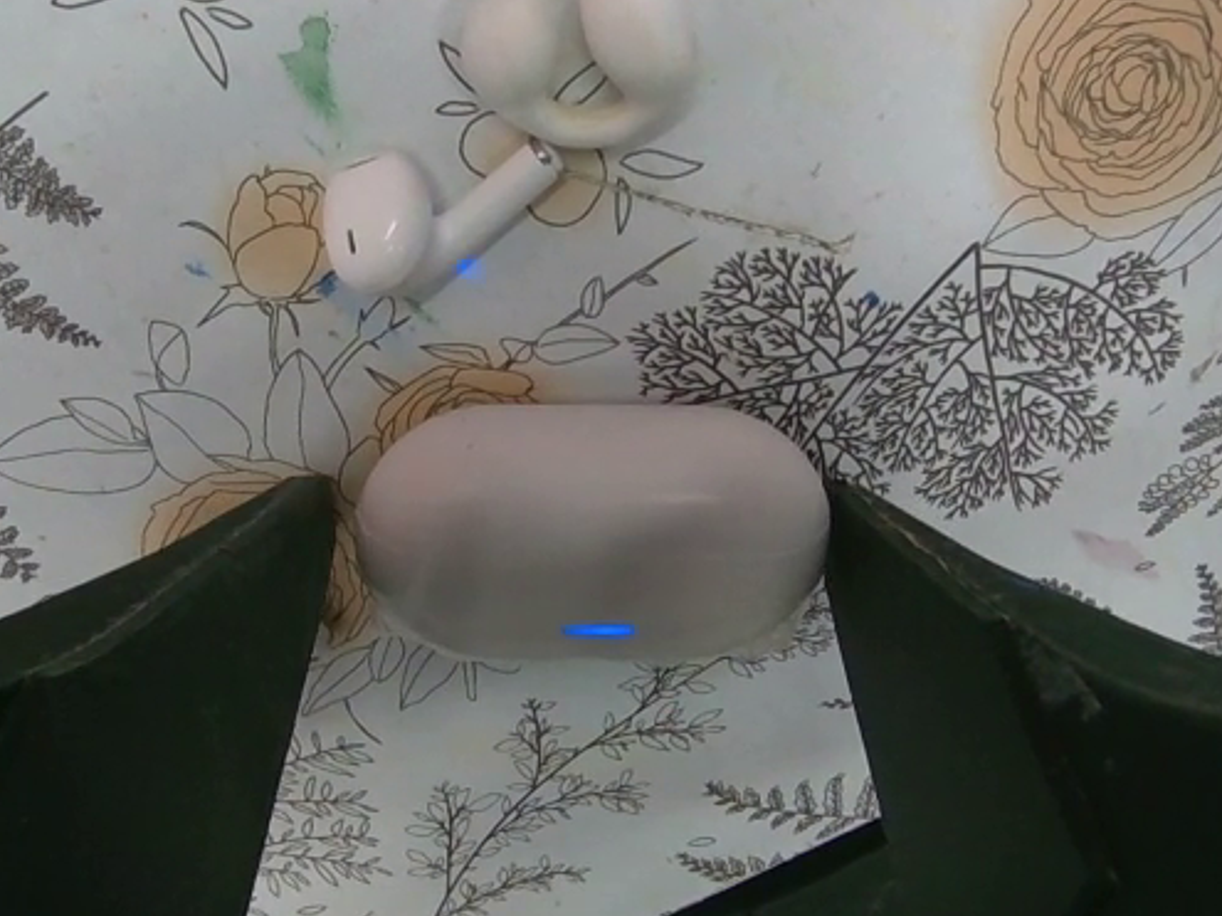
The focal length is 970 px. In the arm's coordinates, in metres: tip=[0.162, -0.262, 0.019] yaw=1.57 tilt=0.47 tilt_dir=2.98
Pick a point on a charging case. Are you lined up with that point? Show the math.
Charging case: at (524, 532)
Going straight down, the gripper lands at: (576, 503)
Error right in the picture: about -0.008 m
Error up in the picture: about 0.008 m, after correcting for the viewing angle (in raw pixels, the point is below the landing spot)
Picture right, in the arm's axes = (cos(yaw), sin(yaw)) = (cos(1.57), sin(1.57)) = (0.001, 1.000)
Picture up, in the arm's axes = (-sin(yaw), cos(yaw)) = (-1.000, 0.001)
Move = error right * picture right + error up * picture up = -0.008 * (0.001, 1.000) + 0.008 * (-1.000, 0.001) = (-0.008, -0.008) m
Goal = tip + move = (0.162, -0.262) + (-0.008, -0.008) = (0.154, -0.270) m
Distance to move = sqrt((-0.008)^2 + (-0.008)^2) = 0.011 m
Lined up (within 0.02 m)? 0.011 < 0.02, so yes
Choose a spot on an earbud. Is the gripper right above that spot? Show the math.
Earbud: at (635, 8)
Going straight down, the gripper lands at: (576, 503)
Error right in the picture: about 0.006 m
Error up in the picture: about 0.072 m
Picture right, in the arm's axes = (cos(yaw), sin(yaw)) = (cos(1.57), sin(1.57)) = (0.001, 1.000)
Picture up, in the arm's axes = (-sin(yaw), cos(yaw)) = (-1.000, 0.001)
Move = error right * picture right + error up * picture up = 0.006 * (0.001, 1.000) + 0.072 * (-1.000, 0.001) = (-0.072, 0.006) m
Goal = tip + move = (0.162, -0.262) + (-0.072, 0.006) = (0.090, -0.256) m
Distance to move = sqrt((-0.072)^2 + 0.006^2) = 0.072 m
Lined up (within 0.02 m)? 0.072 >= 0.02, so no
